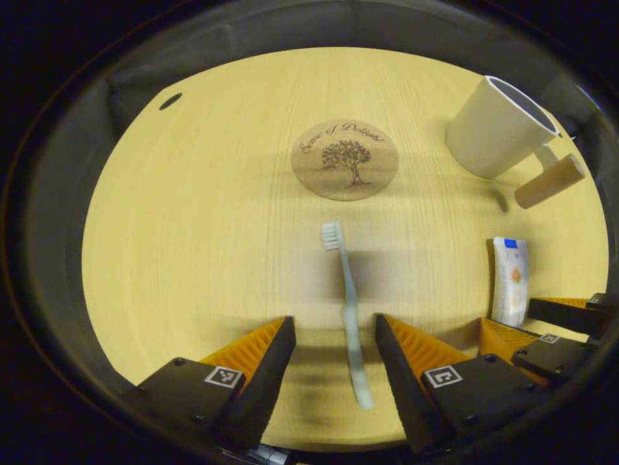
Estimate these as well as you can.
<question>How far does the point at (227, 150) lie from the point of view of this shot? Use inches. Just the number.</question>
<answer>6.6</answer>
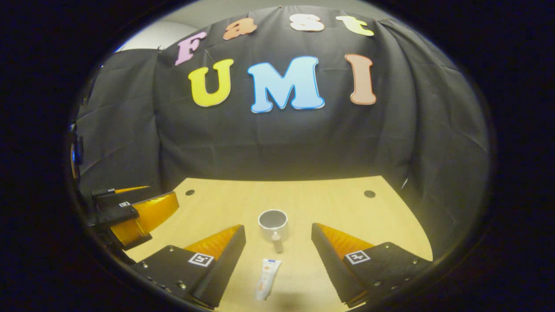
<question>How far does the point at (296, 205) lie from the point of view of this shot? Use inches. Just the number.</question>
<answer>19.1</answer>
